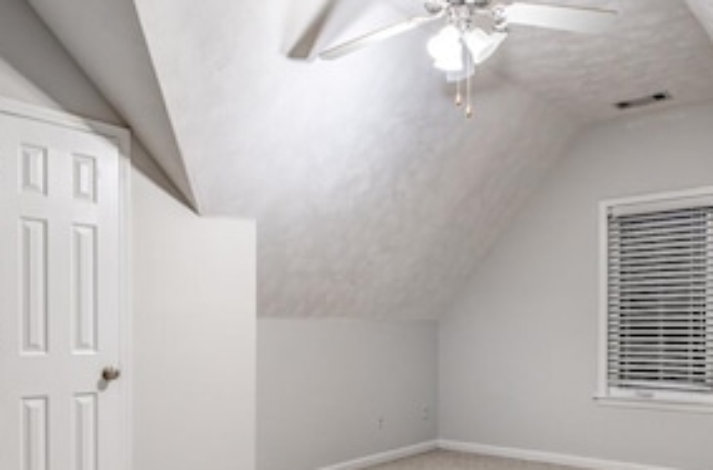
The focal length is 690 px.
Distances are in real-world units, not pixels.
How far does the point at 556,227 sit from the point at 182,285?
11.5ft

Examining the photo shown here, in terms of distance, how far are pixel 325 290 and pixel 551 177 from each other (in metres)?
2.23

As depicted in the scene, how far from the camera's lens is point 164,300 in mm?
3384

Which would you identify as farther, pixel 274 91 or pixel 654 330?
pixel 654 330

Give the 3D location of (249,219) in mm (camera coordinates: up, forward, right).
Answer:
(67, 3878, -610)

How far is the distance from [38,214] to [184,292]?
859 millimetres

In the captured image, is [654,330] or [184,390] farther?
[654,330]

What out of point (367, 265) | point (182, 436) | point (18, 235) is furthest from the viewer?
point (367, 265)

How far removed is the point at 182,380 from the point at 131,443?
0.43m

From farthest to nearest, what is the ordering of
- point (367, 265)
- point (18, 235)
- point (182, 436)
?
1. point (367, 265)
2. point (182, 436)
3. point (18, 235)

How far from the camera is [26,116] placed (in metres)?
2.91

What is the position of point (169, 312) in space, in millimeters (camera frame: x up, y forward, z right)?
(-398, 3398, -953)

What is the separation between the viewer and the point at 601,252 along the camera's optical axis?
5.71 m

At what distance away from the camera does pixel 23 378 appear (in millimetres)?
2748

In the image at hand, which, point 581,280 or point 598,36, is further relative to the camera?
point 581,280

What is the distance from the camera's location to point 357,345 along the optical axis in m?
5.43

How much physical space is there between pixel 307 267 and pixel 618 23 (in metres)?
2.17

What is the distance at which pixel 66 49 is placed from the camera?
309 centimetres

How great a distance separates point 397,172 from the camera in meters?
4.56

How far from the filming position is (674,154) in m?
5.50

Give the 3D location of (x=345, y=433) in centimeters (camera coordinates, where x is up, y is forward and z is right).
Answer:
(-154, 519, -10)

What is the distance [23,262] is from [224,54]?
4.10 feet

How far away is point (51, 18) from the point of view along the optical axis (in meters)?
3.00
